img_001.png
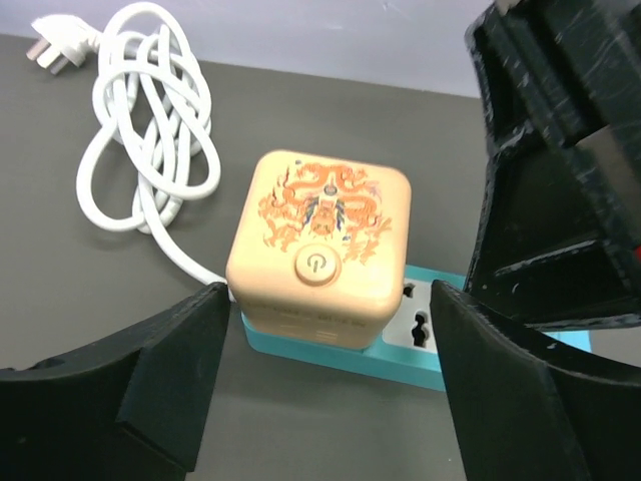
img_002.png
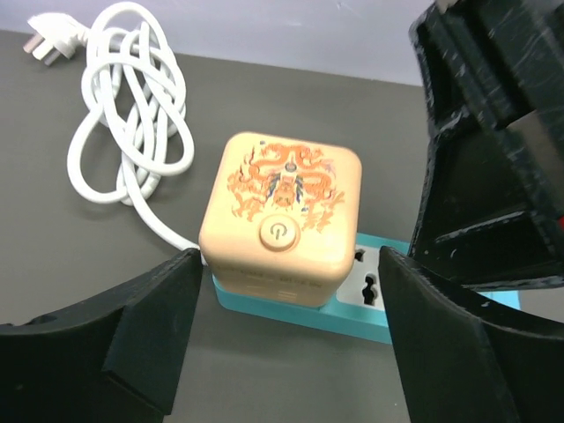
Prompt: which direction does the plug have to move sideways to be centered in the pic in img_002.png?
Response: Right.

